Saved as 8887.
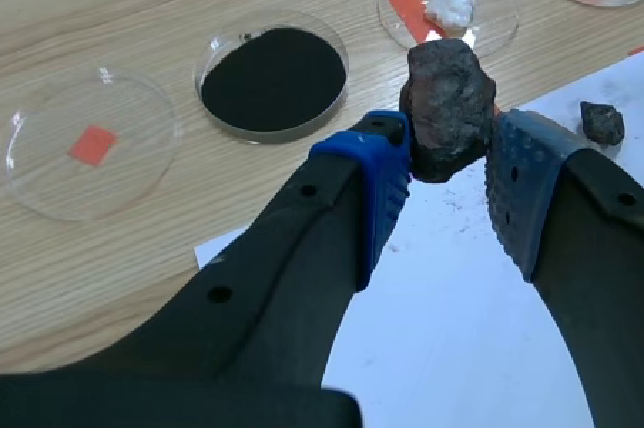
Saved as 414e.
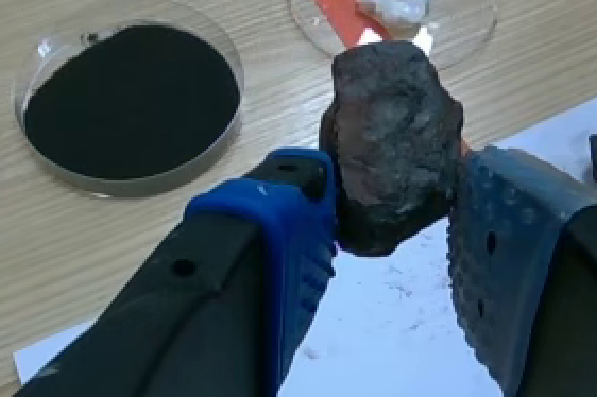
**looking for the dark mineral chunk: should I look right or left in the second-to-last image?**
right

